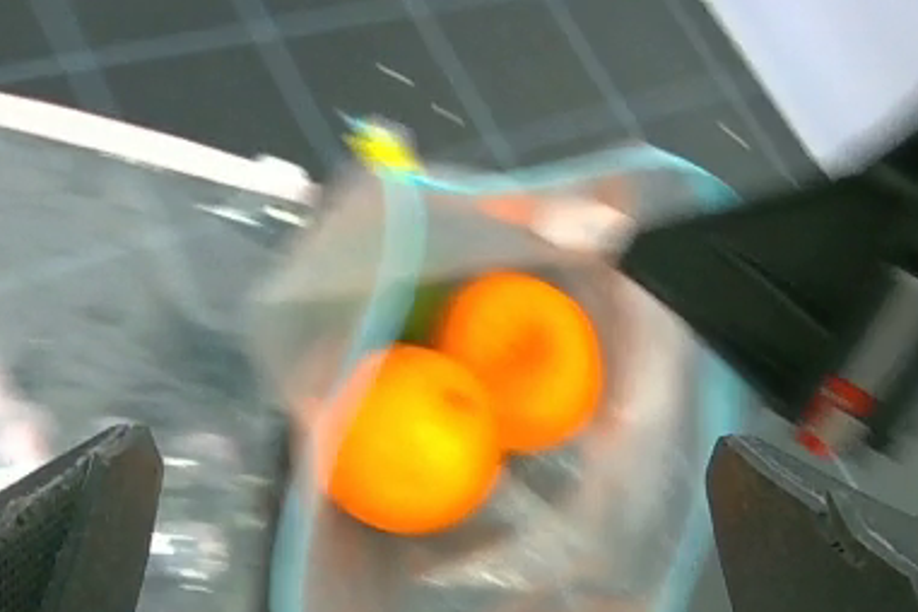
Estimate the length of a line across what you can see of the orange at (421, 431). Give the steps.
Actual span ≈ 7.4 cm
Opposite edges: (360, 519), (466, 369)
Span in the image = sqrt((466 - 360)^2 + (519 - 369)^2) = 184 px
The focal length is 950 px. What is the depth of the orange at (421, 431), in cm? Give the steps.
Distance = focal length * actual span / span in the image = 950 * 7.4 / 184 = 38.2 cm
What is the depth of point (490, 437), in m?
0.390
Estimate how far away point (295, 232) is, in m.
0.482
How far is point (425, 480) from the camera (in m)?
0.374
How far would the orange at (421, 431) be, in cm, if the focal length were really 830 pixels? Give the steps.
Distance = focal length * actual span / span in the image = 830 * 7.4 / 184 = 33.4 cm
